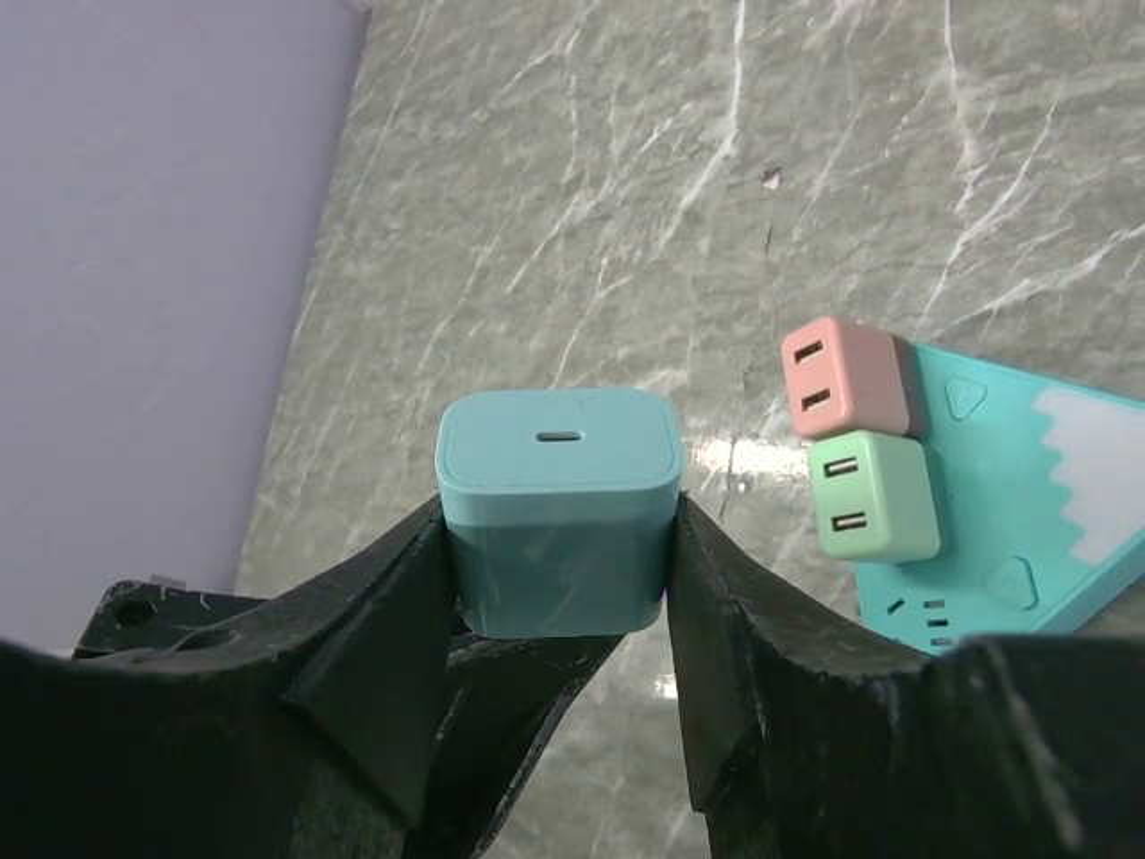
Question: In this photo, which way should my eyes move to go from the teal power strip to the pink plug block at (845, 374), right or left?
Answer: left

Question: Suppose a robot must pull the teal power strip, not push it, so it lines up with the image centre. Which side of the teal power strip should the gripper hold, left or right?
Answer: left

